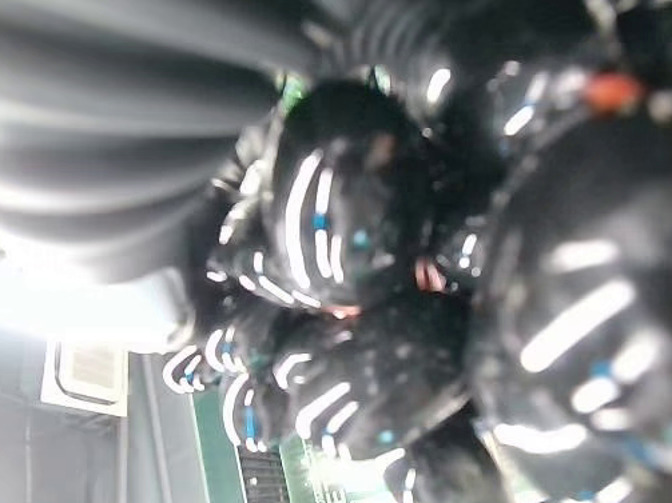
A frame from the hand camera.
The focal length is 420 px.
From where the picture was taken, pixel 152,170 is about 0.055 meters away.
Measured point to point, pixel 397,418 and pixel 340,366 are 0.011 meters apart.
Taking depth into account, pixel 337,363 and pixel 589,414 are 0.034 meters apart.
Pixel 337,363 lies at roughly 0.061 meters from the camera.
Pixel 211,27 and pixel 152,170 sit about 0.018 meters from each other.
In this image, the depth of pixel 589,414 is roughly 0.035 meters.
